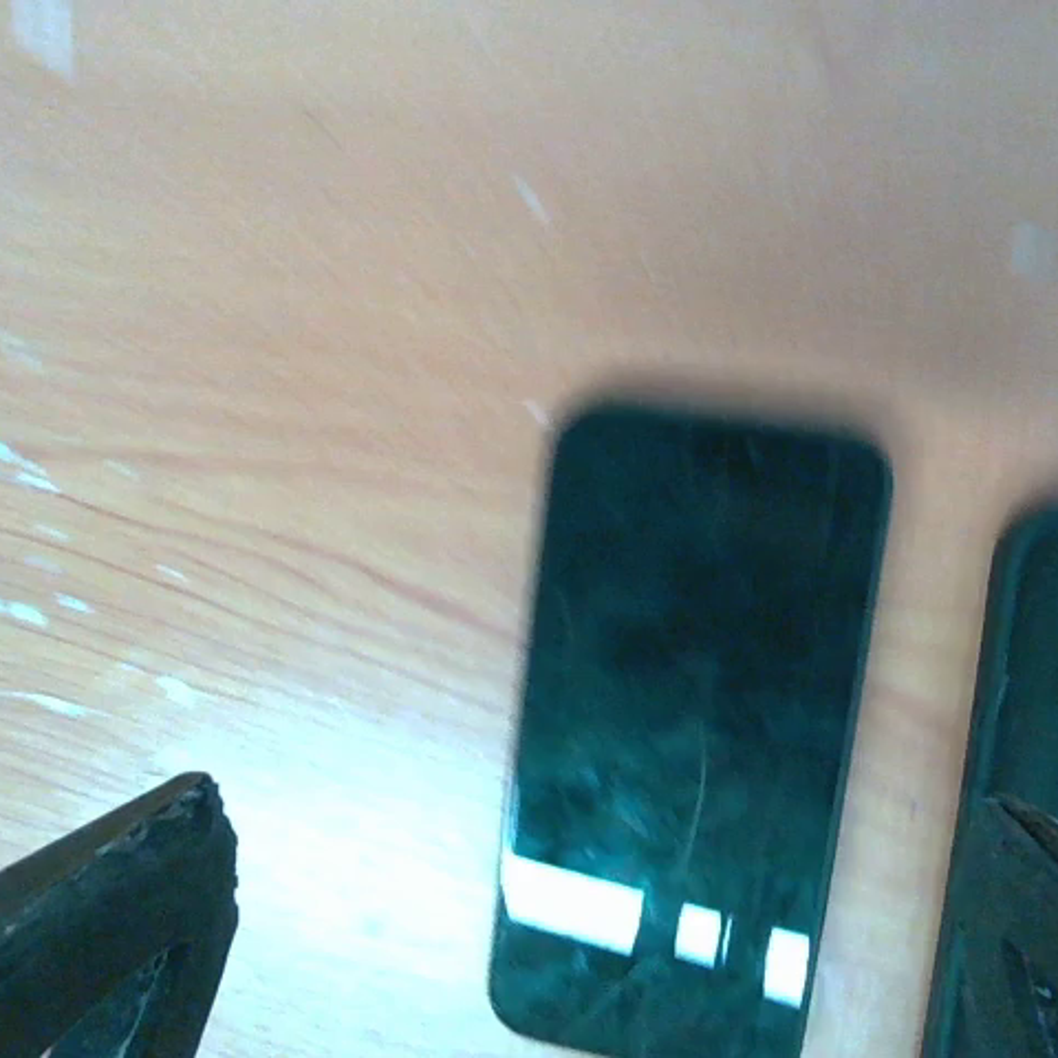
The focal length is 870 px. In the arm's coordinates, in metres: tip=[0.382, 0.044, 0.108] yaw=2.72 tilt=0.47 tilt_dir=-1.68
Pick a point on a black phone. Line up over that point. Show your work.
Black phone: pixel (691, 726)
Where the gripper would land: (673, 655)
Error right in the image ≈ 0.004 m
Error up in the image ≈ -0.016 m
Image right, in the arm's axes = (cos(yaw), sin(yaw)) = (cos(2.72), sin(2.72)) = (-0.912, 0.409)
Image up, in the arm's axes = (-sin(yaw), cos(yaw)) = (-0.409, -0.912)
Move = error right × image right + error up × image up = 0.004 × (-0.912, 0.409) + (-0.016) × (-0.409, -0.912) = (0.003, 0.016) m
Goal = tip + move = (0.382, 0.044) + (0.003, 0.016) = (0.385, 0.060) m
Length of the move = √(0.003² + 0.016²) = 0.016 m
Lined up before moving (within 0.02 m)? 0.016 < 0.02, so yes
